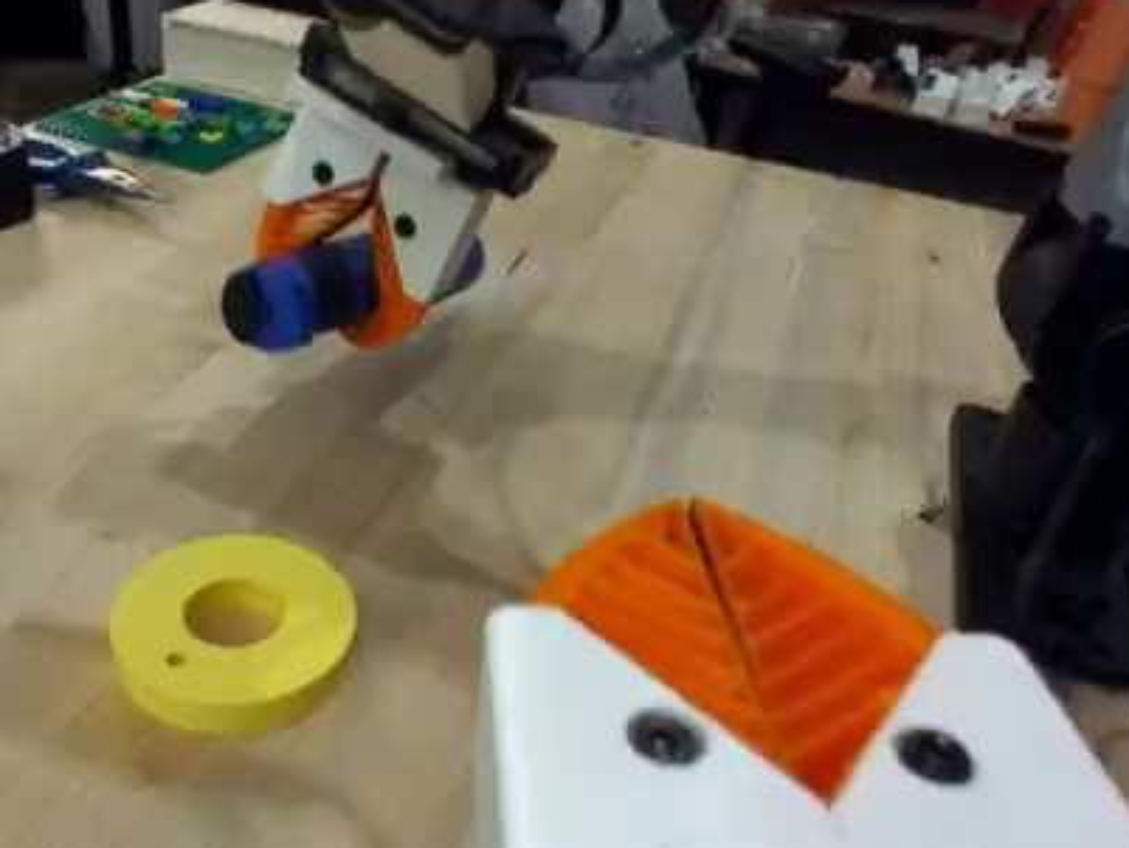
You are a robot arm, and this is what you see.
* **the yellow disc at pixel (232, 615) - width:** 9 cm
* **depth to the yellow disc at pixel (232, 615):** 39 cm
